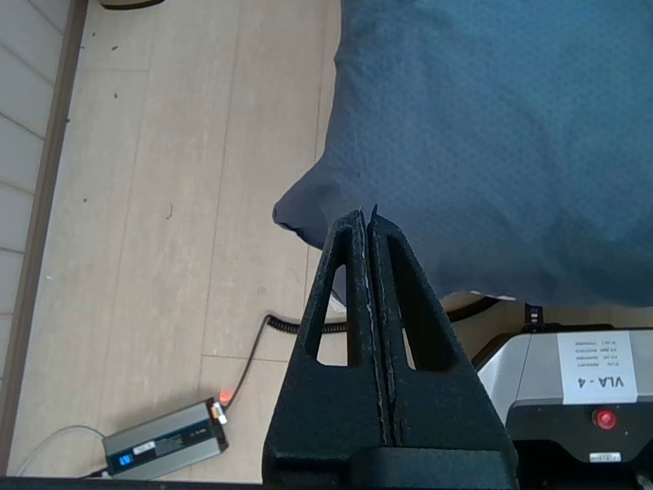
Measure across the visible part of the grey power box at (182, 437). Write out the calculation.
Actual size: about 23.8 cm
Opposite edges: (107, 466), (225, 422)
Apparent size = sqrt((225 - 107)^2 + (466 - 422)^2) = 126 px
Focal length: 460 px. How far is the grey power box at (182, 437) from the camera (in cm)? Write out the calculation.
Distance from the camera = focal length * actual size / apparent size = 460 * 23.8 / 126 = 86.9 cm
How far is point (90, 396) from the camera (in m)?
0.913
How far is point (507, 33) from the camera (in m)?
0.369
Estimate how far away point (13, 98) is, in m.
0.846
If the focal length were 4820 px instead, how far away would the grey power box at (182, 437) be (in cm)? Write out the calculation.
Distance from the camera = focal length * actual size / apparent size = 4820 * 23.8 / 126 = 910.4 cm
